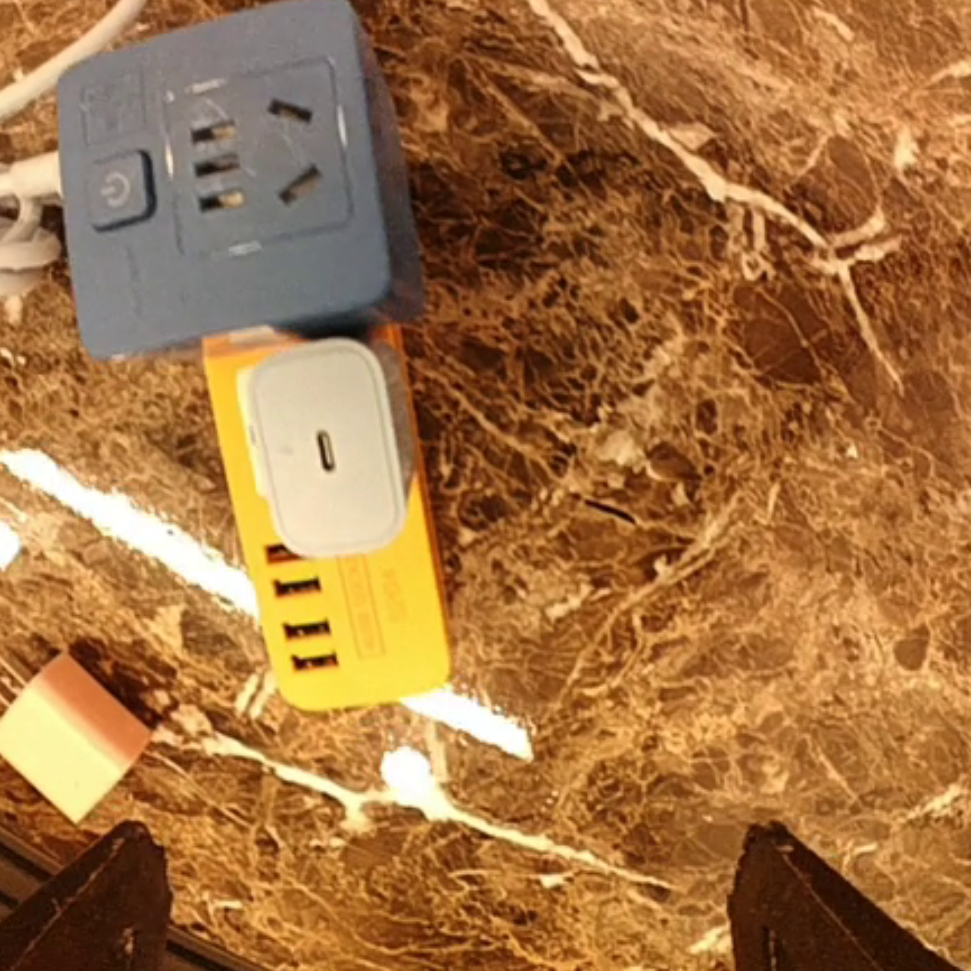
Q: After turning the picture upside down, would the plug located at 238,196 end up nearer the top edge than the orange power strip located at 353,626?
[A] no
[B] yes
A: [A]
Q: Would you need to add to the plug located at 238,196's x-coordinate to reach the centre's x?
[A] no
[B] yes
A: [B]
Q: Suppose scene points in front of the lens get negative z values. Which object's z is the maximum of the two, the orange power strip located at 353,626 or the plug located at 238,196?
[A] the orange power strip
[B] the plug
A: [B]
